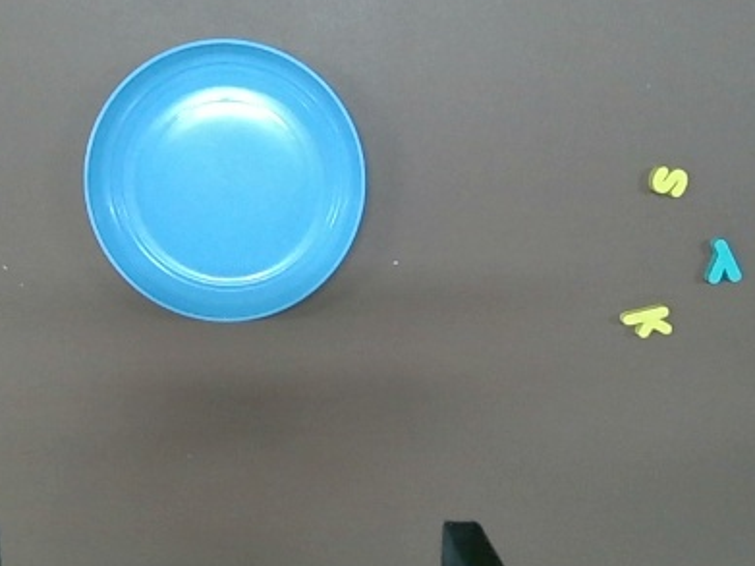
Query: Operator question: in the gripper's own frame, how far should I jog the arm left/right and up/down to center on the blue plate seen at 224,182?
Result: It's 0.9 in left and 3.2 in up.
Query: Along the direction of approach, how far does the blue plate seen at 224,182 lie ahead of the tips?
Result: Looks like 15.2 in.
